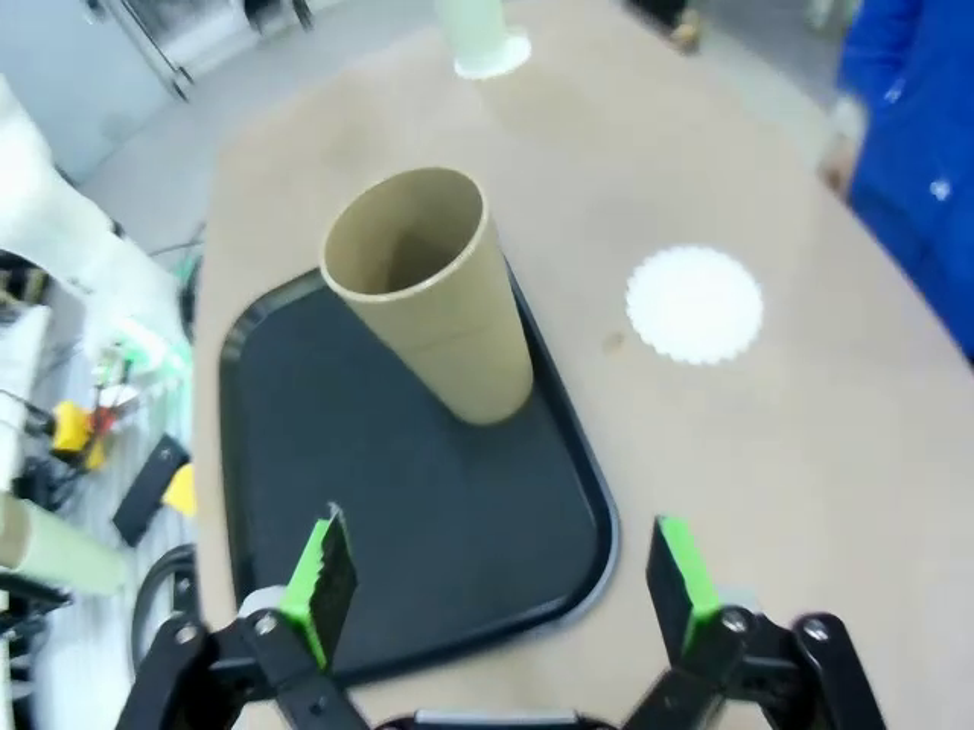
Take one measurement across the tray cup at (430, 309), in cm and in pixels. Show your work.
Real size ≈ 7.3 cm
Endpoints: (389, 348), (498, 246)
Size in the image = √((498 - 389)² + (348 - 246)²) = 149 px
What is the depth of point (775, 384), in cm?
33.0
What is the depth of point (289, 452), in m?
0.394
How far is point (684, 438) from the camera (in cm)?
33.0
